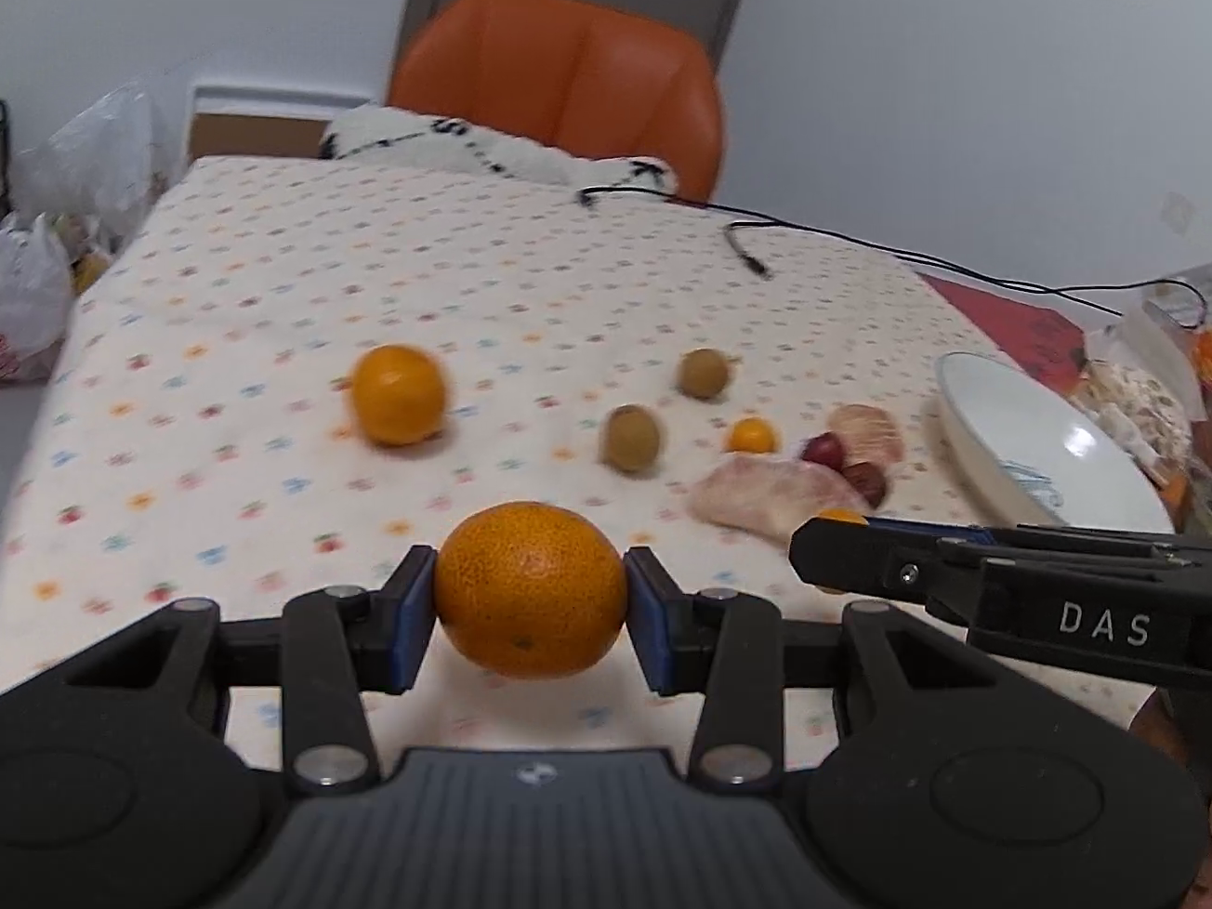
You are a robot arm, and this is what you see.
Is it the brownish fruit at 631,429 or the plate that's farther from the camera?
(A) the brownish fruit
(B) the plate
B
i wonder if the brownish fruit at 631,429 is wider than 2 in
(A) Yes
(B) No
B
